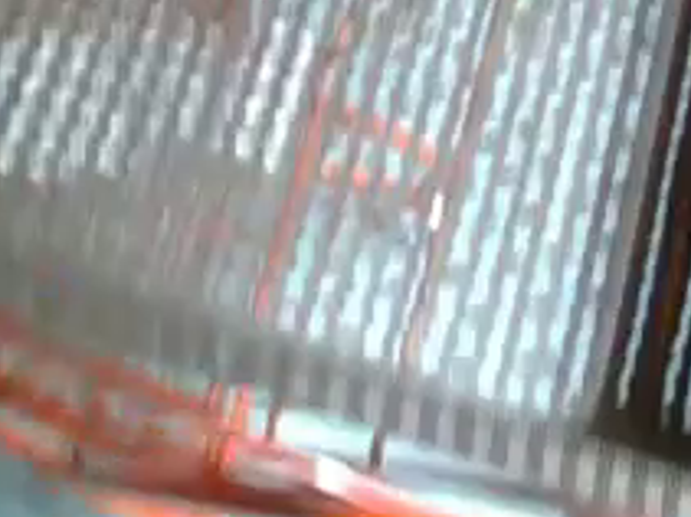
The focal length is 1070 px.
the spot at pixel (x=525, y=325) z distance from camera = 381 millimeters.
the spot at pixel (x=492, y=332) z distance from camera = 379 millimeters.
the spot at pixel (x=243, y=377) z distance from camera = 298 millimeters.
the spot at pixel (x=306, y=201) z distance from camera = 384 millimeters.
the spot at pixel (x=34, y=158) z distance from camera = 366 millimeters.
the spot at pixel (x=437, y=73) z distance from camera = 407 millimeters.
